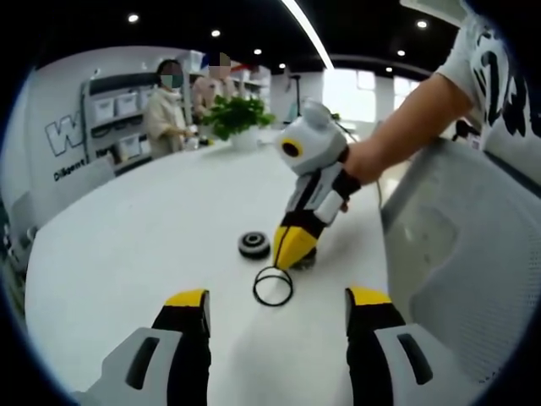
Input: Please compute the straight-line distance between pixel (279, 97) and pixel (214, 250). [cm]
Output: 539.2 cm
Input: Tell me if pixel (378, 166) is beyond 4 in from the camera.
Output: Yes
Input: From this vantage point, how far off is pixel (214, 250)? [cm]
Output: 24.4 cm
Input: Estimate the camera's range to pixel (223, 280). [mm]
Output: 198 mm
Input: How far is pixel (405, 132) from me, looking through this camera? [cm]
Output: 18.9 cm
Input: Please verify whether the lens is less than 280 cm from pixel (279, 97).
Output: No
